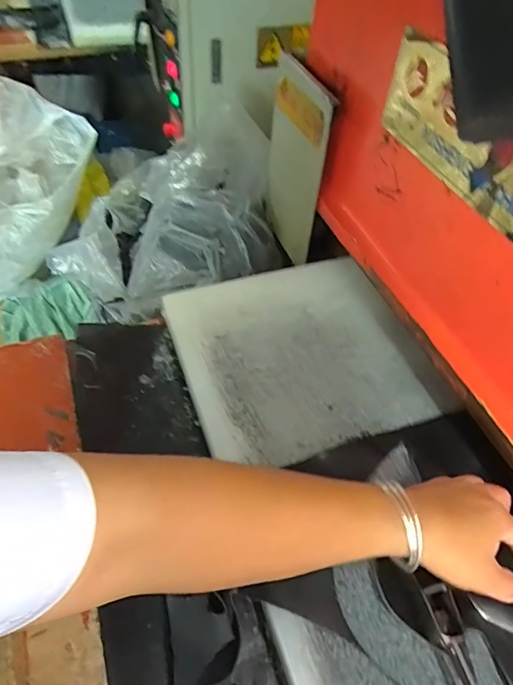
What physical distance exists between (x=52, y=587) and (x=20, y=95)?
1076 mm

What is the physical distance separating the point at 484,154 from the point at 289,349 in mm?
291

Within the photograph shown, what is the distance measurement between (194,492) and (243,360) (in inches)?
11.27

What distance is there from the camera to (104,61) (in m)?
1.056

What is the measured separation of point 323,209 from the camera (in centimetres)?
70.4

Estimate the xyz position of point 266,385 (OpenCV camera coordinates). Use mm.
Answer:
(12, 50, 562)

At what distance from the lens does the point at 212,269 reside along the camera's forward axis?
79.1 cm

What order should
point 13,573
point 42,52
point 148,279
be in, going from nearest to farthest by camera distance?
point 13,573 → point 148,279 → point 42,52

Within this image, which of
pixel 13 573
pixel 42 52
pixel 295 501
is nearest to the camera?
pixel 13 573

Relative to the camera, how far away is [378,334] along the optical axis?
62.2 centimetres

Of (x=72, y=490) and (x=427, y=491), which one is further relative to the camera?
(x=427, y=491)

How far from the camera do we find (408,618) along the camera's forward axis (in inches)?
15.86

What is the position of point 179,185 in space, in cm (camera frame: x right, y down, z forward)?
(-12.8, -26.0, 78.8)

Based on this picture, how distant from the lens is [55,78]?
3.536ft

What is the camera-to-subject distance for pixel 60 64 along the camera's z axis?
3.345 ft

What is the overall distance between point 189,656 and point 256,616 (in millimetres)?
71

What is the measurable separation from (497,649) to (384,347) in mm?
328

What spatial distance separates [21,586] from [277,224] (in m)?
0.775

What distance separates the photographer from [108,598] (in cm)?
29.8

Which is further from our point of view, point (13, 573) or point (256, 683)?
point (256, 683)

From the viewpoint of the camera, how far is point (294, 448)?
1.662ft

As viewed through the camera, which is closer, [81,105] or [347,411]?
[347,411]

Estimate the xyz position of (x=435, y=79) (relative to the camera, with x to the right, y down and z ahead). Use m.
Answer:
(0.181, -0.267, 0.482)
